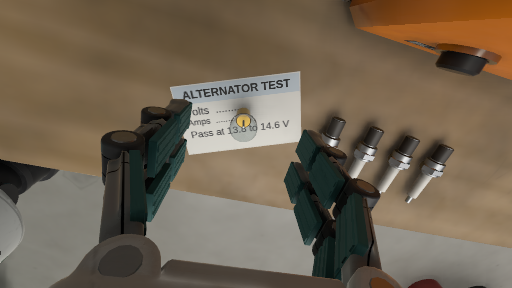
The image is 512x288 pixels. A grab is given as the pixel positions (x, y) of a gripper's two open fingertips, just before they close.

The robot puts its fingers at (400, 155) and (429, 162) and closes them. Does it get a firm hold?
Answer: No

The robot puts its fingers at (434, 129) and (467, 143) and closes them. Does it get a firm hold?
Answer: No

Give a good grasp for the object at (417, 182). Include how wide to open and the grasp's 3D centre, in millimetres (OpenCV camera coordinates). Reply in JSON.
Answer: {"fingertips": [[406, 163], [446, 167]], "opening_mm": 54, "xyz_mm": [206, 26, 264]}

